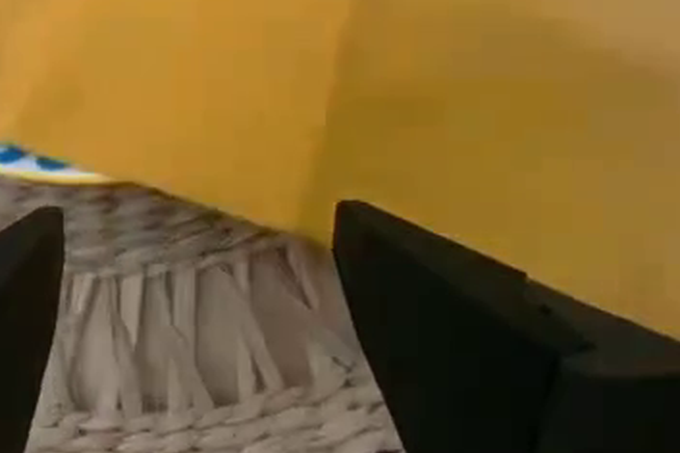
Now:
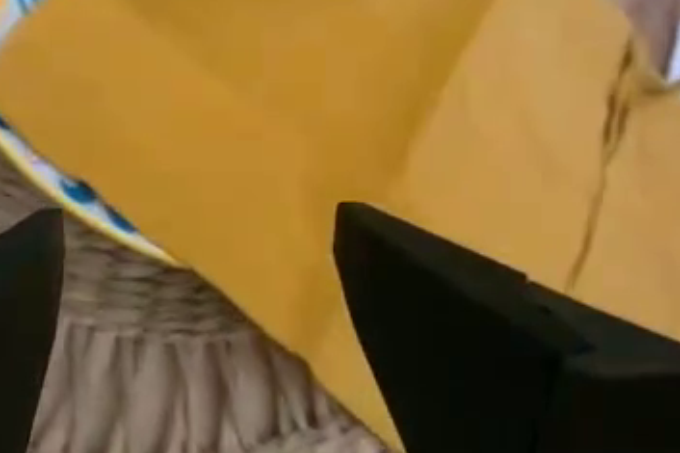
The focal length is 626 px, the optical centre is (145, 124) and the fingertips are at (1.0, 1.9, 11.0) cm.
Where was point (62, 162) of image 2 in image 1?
out of view
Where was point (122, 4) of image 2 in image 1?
out of view
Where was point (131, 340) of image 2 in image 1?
[156, 276]
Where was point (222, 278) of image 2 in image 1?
[209, 193]
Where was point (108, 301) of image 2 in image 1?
[118, 245]
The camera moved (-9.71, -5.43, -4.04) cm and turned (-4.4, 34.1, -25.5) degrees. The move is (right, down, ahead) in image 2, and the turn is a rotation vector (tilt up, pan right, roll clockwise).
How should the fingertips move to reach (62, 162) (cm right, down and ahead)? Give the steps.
Same point in image 1: out of view, so can't triangulate
Estimated depth ≈ 15.5 cm
Right of the camera = (x − centre x) × depth / focal length = (62 − 145) × 15.5 / 626 = -2.1 cm
Down from the camera = (y − centre y) × depth / focal length = (162 − 124) × 15.5 / 626 = 0.9 cm
Offset = (right, down, depth) − fingertips = (-2.1, 0.9, 15.5) − (1.0, 1.9, 11.0) = (-3.1, -1.0, 4.5) cm
Would closing now pinch that exact spot? no
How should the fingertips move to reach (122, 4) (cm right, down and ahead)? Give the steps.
Same point in image 1: out of view, so can't triangulate
Estimated depth ≈ 17.2 cm
Right of the camera = (x − centre x) × depth / focal length = (122 − 145) × 17.2 / 626 = -0.6 cm
Down from the camera = (y − centre y) × depth / focal length = (4 − 124) × 17.2 / 626 = -3.3 cm
Offset = (right, down, depth) − fingertips = (-0.6, -3.3, 17.2) − (1.0, 1.9, 11.0) = (-1.6, -5.2, 6.2) cm
Would closing now pinch that exact spot? no
